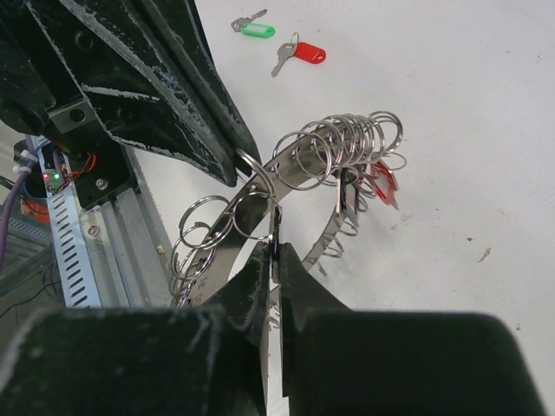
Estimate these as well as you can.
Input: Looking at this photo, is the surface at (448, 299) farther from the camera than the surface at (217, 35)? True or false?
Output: false
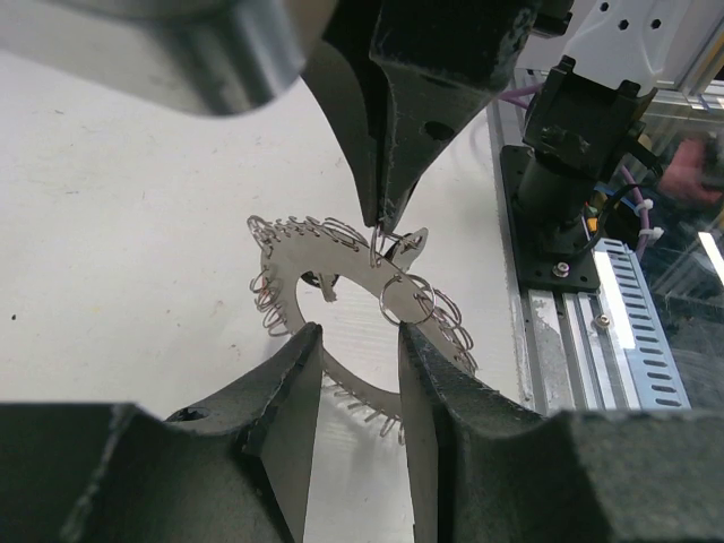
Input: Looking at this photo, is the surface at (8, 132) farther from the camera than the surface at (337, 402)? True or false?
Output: true
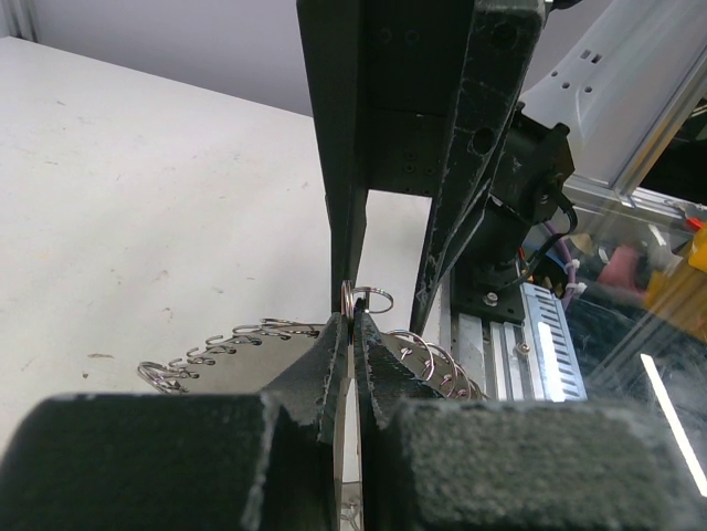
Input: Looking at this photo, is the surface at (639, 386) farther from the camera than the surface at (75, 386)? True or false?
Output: true
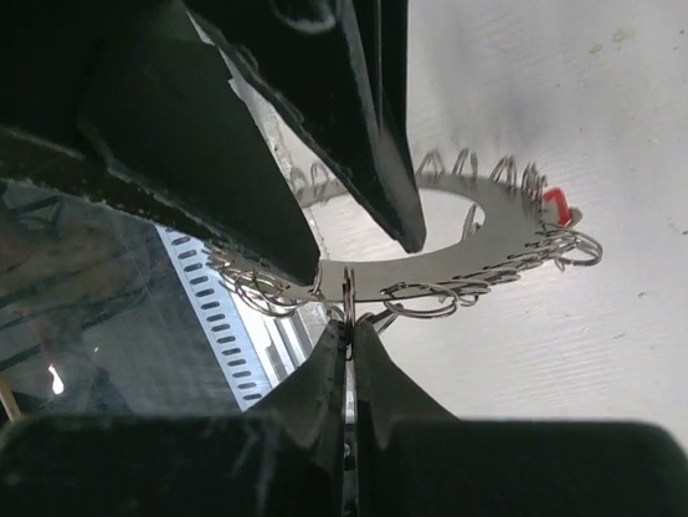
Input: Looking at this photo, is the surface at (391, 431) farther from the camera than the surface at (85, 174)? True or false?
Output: false
